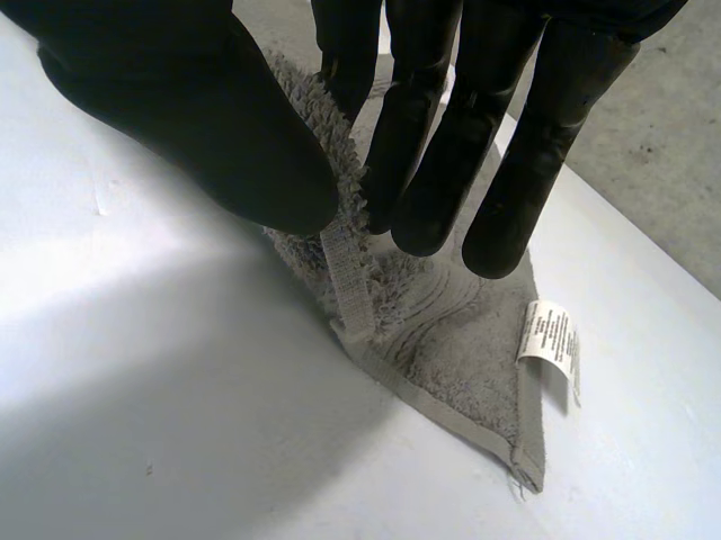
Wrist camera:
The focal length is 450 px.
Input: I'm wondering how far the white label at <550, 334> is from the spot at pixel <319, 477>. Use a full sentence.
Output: The segment joining the spot at pixel <319, 477> and the white label at <550, 334> has a length of 140 mm.
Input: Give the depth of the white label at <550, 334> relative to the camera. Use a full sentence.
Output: Seen from the camera, the white label at <550, 334> lies at a depth of 215 mm.
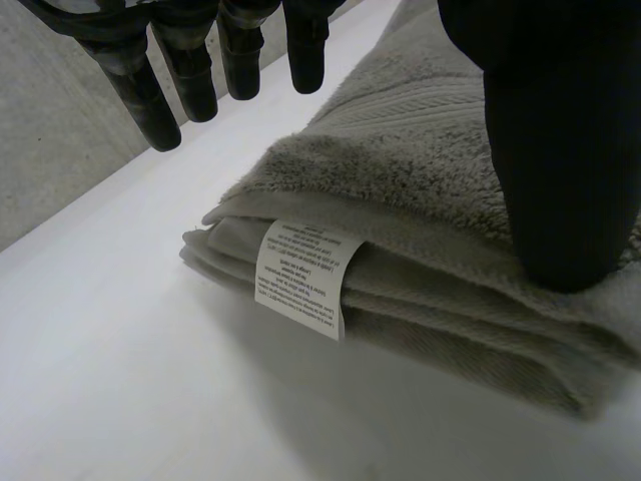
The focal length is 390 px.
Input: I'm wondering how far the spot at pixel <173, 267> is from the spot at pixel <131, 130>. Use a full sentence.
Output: The segment joining the spot at pixel <131, 130> and the spot at pixel <173, 267> has a length of 335 mm.
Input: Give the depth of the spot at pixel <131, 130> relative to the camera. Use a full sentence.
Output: Seen from the camera, the spot at pixel <131, 130> lies at a depth of 583 mm.
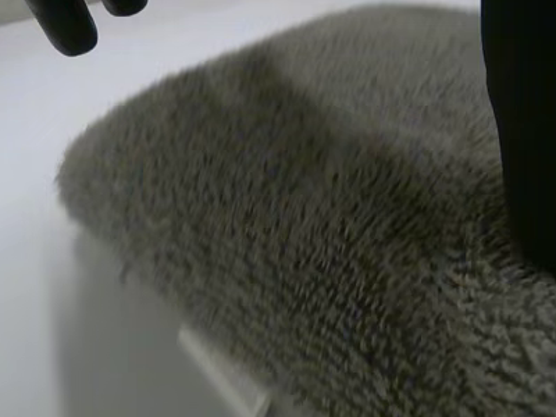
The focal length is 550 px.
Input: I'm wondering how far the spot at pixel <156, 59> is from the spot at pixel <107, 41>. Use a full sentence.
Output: The segment joining the spot at pixel <107, 41> and the spot at pixel <156, 59> has a length of 81 mm.
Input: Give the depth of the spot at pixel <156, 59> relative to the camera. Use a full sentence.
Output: Seen from the camera, the spot at pixel <156, 59> lies at a depth of 480 mm.
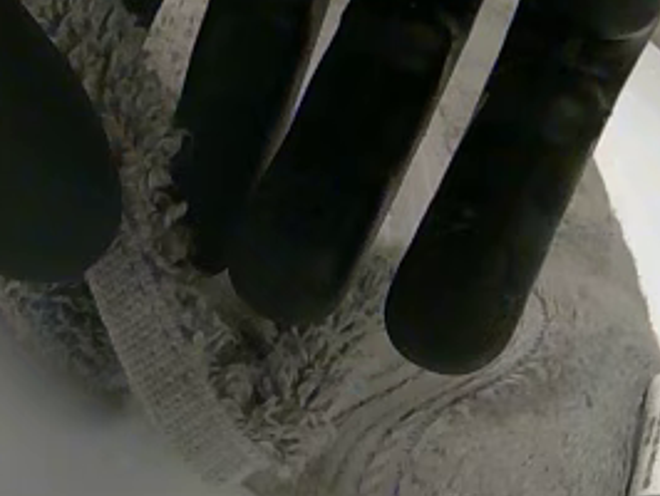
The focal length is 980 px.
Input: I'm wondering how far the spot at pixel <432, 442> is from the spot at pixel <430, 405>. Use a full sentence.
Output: The segment joining the spot at pixel <430, 405> and the spot at pixel <432, 442> has a length of 9 mm.
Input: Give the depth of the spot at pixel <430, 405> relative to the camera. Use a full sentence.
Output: Seen from the camera, the spot at pixel <430, 405> lies at a depth of 188 mm.
